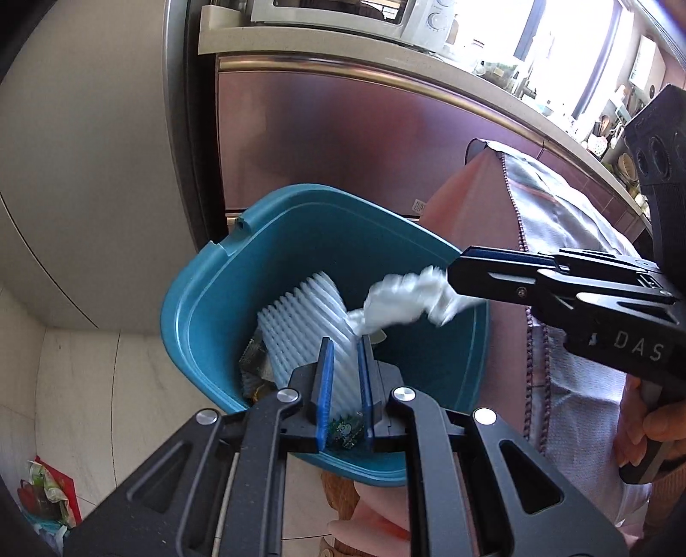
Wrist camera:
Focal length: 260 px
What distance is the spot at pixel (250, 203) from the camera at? Looking through the camera, the spot at pixel (250, 203) is about 49.1 cm away.
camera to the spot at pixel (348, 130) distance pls The spot at pixel (348, 130) sits 39.6 cm from the camera.
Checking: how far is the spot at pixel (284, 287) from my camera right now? The spot at pixel (284, 287) lies at roughly 25.4 cm from the camera.
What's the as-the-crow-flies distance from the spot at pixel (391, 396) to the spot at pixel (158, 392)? The direct distance between the spot at pixel (391, 396) and the spot at pixel (158, 392) works out to 83.5 cm.
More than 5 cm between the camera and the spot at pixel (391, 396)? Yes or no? Yes.
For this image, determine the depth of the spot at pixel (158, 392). The spot at pixel (158, 392) appears at a camera distance of 58.4 cm.
